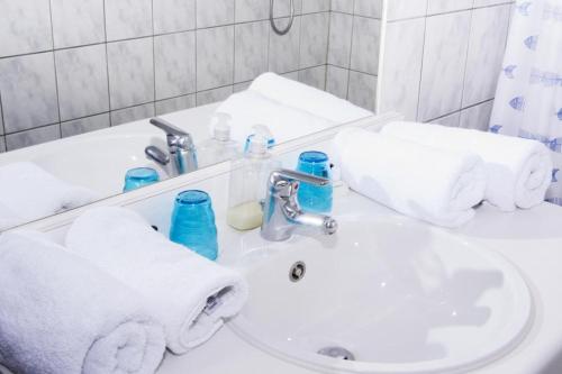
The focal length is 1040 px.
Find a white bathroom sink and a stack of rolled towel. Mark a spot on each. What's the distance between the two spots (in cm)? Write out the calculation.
White bathroom sink: pixel (382, 299), depth ≈ 168.0 cm
Stack of rolled towel: pixel (442, 170), depth ≈ 167.8 cm
Offset in the image plane ≈ 23.0 cm
Depth offset = 168.0 − 167.8 = 0.2 cm
Distance = √(offset in the image plane² + depth offset²) = √(23.0² + 0.2²) = 23.0 cm
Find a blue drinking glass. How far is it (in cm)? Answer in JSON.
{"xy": [195, 224], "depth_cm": 154.9}
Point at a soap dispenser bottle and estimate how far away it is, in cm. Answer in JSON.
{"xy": [250, 184], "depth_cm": 169.9}
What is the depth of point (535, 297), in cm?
154.6
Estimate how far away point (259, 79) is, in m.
1.758
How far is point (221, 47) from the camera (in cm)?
168.9
